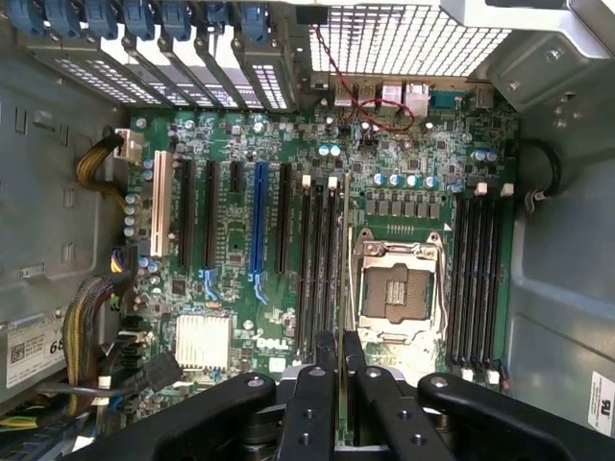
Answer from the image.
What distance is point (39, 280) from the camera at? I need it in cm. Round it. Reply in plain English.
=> From where the picture was taken, point (39, 280) is about 24 cm away.
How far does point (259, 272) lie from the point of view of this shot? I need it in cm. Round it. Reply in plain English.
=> The distance between the lens and point (259, 272) is 31 cm.
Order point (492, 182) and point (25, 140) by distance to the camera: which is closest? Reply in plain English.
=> Between point (25, 140) and point (492, 182), the nearer to the camera turns out to be point (25, 140).
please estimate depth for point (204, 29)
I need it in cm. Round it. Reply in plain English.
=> The camera depth at point (204, 29) is 20 cm.
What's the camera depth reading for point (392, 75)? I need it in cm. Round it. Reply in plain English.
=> From where the picture was taken, point (392, 75) is about 27 cm away.
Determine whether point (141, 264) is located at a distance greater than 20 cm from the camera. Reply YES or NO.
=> YES
